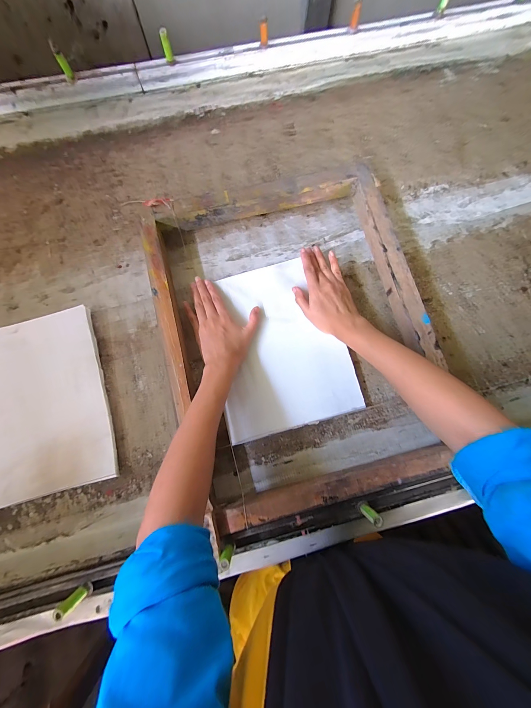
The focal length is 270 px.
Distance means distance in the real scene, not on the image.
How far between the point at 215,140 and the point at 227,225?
7.35 inches

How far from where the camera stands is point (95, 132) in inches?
20.70

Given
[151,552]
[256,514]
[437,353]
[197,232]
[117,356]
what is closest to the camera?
[151,552]

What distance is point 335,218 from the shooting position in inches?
19.26

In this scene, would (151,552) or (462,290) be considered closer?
(151,552)

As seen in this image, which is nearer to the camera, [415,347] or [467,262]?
[415,347]

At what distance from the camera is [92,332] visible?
431mm

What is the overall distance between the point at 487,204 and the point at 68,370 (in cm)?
78.8

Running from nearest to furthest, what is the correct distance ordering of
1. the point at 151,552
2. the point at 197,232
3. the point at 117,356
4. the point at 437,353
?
the point at 151,552
the point at 437,353
the point at 117,356
the point at 197,232

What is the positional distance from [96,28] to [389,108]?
82.1cm

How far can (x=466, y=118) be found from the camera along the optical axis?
0.54 m

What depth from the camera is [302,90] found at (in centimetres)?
54.7

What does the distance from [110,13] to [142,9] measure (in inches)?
3.38

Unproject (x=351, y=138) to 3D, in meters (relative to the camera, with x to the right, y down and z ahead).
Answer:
(0.171, -0.428, 0.527)

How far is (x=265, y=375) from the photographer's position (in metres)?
0.42

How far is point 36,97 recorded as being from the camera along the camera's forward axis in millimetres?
512

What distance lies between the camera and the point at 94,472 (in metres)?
0.38

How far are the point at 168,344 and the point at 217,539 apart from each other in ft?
0.88

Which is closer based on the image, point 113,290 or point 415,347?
point 415,347

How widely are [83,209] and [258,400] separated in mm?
482

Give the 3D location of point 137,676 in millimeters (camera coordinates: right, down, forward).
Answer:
(-78, 197, 162)

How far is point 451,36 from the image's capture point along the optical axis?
576 mm

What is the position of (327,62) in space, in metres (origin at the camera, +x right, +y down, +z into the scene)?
(0.132, -0.624, 0.567)
